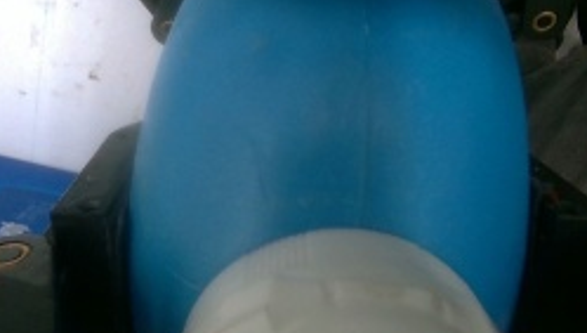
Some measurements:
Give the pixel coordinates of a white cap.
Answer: [340, 324]
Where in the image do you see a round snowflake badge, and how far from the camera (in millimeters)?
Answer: Round snowflake badge not found
